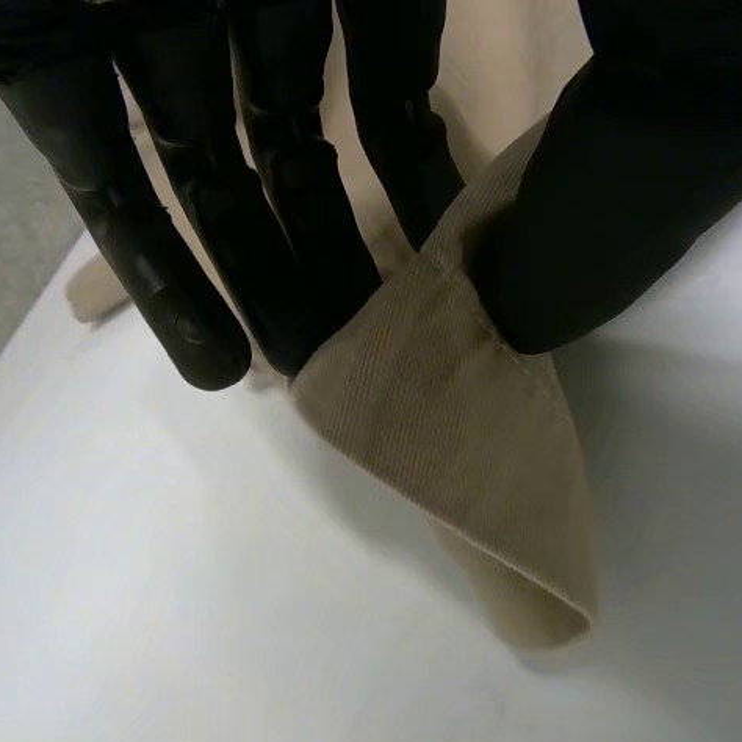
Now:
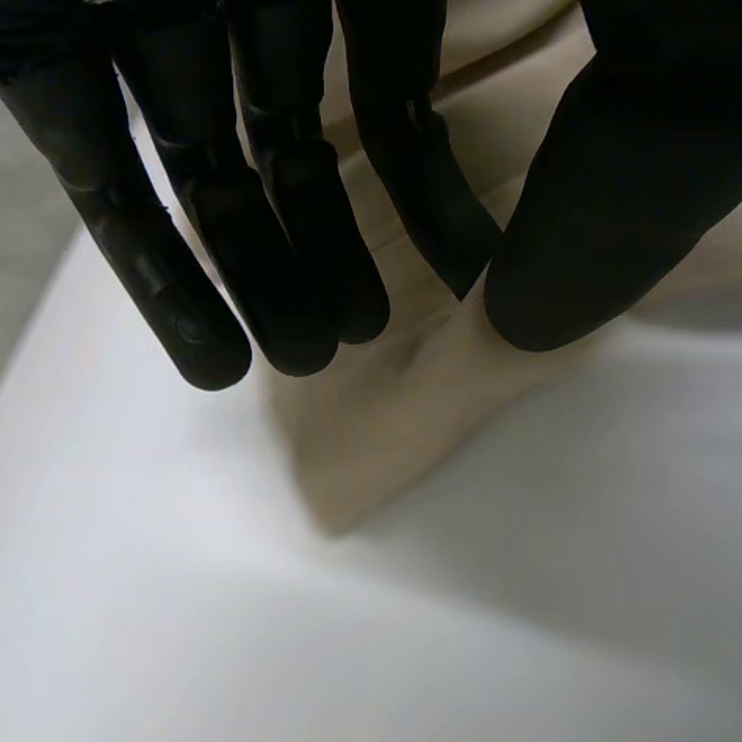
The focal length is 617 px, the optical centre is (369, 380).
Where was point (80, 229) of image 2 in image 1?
hidden
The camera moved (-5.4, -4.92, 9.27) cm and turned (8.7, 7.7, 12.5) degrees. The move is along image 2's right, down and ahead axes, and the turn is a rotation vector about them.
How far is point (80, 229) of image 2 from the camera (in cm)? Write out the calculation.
Match in image 1: hidden, so can't triangulate
Estimated depth ≈ 51.0 cm
